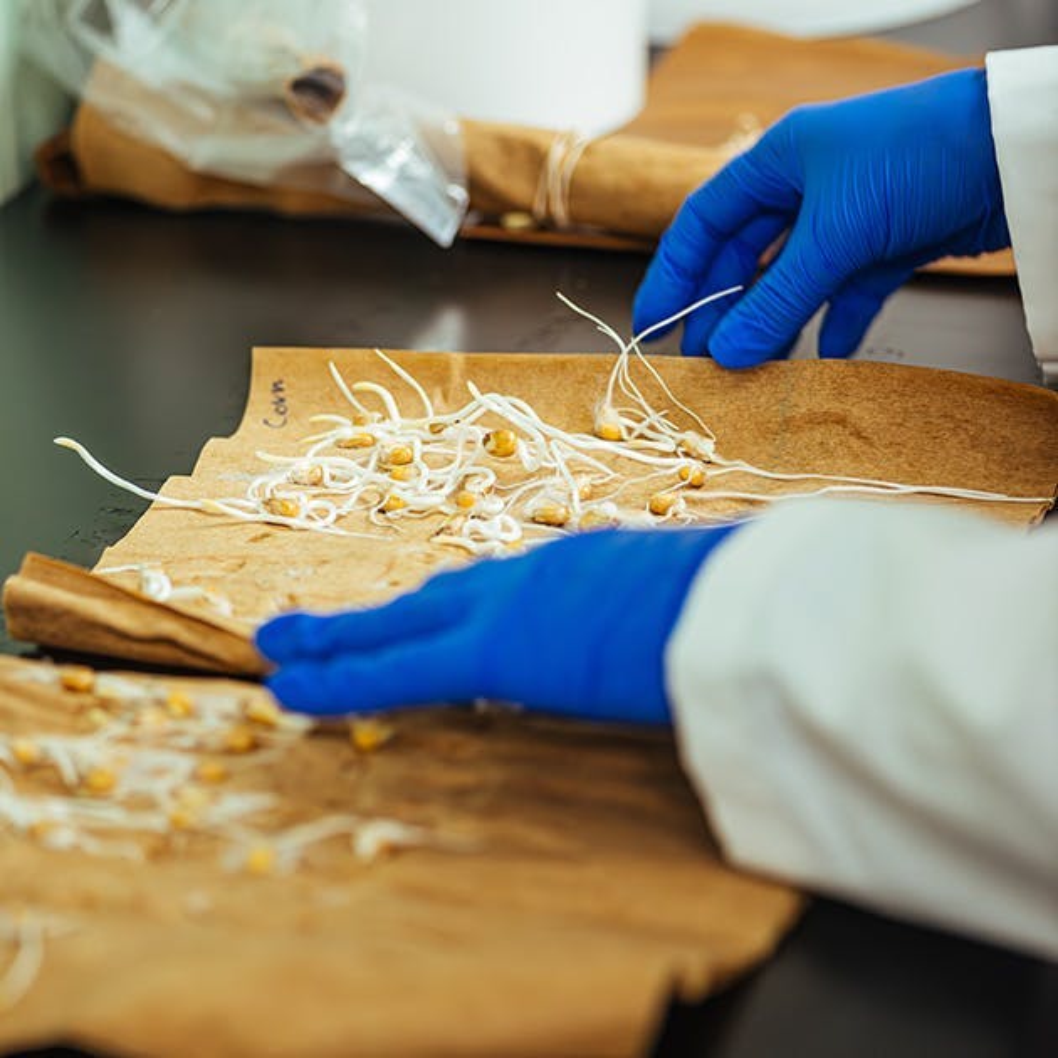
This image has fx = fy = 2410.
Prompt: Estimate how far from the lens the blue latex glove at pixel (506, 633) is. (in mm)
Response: 843 millimetres

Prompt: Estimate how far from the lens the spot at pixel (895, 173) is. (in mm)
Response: 1100 millimetres

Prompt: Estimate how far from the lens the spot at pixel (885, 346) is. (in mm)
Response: 1252 millimetres

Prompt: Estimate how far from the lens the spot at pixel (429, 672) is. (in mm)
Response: 846 millimetres

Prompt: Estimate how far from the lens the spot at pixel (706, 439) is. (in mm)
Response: 1111 millimetres

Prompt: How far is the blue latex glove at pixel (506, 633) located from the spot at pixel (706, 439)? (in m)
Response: 0.294 metres

